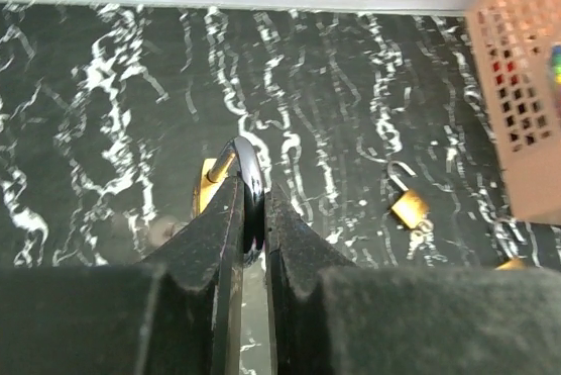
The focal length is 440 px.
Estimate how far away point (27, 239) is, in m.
0.363
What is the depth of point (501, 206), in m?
0.526
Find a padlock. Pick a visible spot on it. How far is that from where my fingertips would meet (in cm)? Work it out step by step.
Where the fingertips would meet: pixel (254, 189), depth ≈ 14.9 cm
Padlock: pixel (410, 208), depth ≈ 47.3 cm
Ahead = object depth − fingertip depth = 47.3 − 14.9 = 32.4 cm
Right of the fingertips ≈ 16.4 cm
Down from the fingertips ≈ 5.9 cm
Distance = √(ahead² + right² + down²) = √(32.4² + 16.4² + 5.9²) = 36.8 cm
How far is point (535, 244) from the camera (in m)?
0.518
